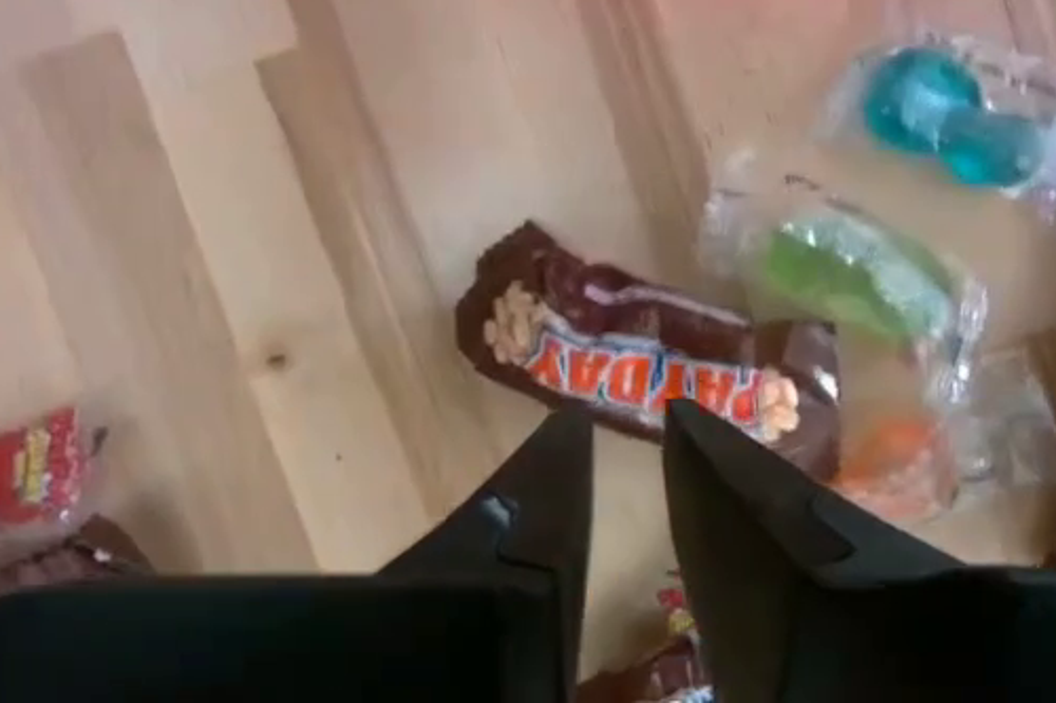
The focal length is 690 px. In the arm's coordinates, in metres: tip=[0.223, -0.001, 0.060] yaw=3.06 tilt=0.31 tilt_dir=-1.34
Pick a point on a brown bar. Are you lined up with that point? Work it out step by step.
Brown bar: pixel (643, 366)
Going straight down, the gripper lands at: (645, 388)
Error right in the picture: about 0.000 m
Error up in the picture: about 0.005 m
Picture right, in the arm's axes = (cos(yaw), sin(yaw)) = (cos(3.06), sin(3.06)) = (-0.997, 0.082)
Picture up, in the arm's axes = (-sin(yaw), cos(yaw)) = (-0.082, -0.997)
Move = error right * picture right + error up * picture up = 0.000 * (-0.997, 0.082) + 0.005 * (-0.082, -0.997) = (0.000, -0.005) m
New position = tip + move = (0.223, -0.001) + (0.000, -0.005) = (0.223, -0.006) m
Distance to move = sqrt(0.000^2 + (-0.005)^2) = 0.005 m
Lined up (within 0.02 m)? 0.005 < 0.02, so yes
